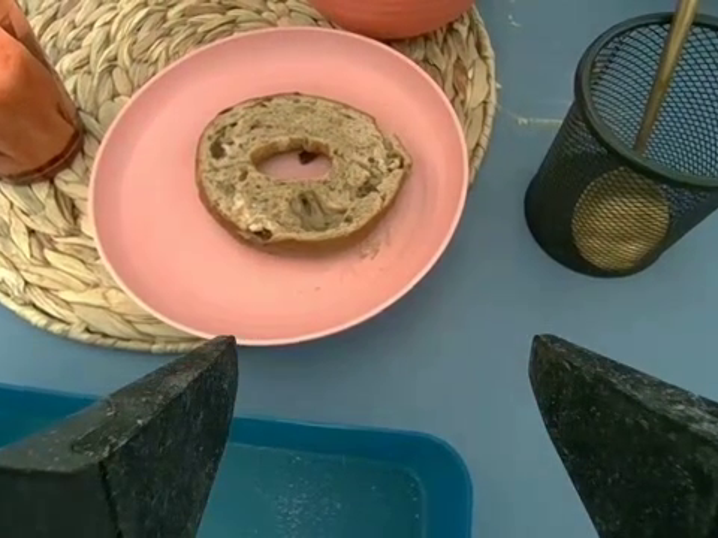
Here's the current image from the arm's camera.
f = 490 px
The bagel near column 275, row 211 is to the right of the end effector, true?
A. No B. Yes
A.
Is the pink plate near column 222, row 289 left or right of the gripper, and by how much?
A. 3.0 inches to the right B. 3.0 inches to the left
B.
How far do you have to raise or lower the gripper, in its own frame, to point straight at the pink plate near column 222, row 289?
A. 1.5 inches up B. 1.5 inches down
B.
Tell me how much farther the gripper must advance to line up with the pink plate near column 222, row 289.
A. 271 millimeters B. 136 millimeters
B.
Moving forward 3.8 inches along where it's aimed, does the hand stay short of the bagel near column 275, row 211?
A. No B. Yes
B.
